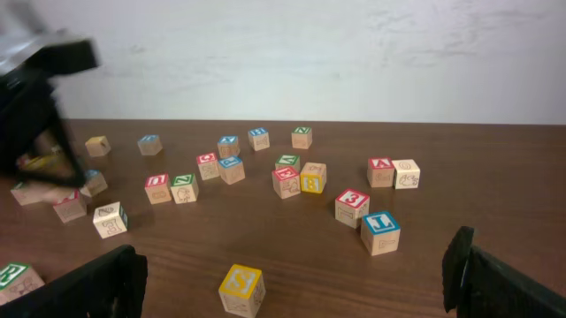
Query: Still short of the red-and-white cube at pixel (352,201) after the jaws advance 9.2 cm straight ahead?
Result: yes
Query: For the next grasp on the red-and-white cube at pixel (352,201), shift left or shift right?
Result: right
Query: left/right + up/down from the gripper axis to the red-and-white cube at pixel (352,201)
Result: 8.3 cm right, then 11.5 cm down
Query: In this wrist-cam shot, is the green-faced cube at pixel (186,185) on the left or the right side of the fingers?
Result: left
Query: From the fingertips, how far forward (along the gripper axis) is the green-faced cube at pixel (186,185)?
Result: roughly 28.0 cm
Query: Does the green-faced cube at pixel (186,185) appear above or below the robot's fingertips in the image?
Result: above
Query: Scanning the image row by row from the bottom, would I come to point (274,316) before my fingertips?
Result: yes
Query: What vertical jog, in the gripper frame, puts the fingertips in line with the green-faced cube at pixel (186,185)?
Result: 13.3 cm down
